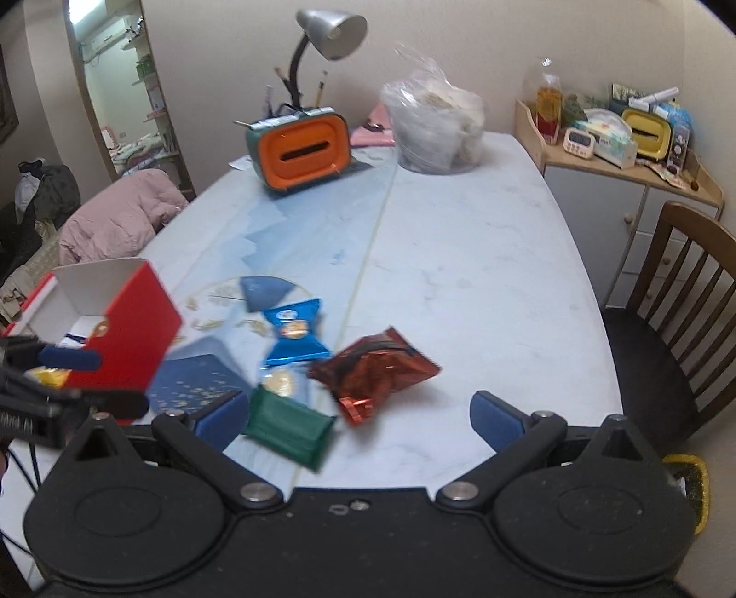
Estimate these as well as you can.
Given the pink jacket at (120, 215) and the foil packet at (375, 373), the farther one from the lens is the pink jacket.
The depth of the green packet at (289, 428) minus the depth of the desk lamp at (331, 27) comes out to -27cm.
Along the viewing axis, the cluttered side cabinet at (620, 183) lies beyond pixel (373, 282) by 15cm.
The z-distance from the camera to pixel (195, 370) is 36cm.
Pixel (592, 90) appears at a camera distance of 67cm.
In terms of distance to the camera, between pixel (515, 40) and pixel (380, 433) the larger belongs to pixel (515, 40).
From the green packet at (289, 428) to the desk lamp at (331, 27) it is 76cm.
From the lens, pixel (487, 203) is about 54cm away.
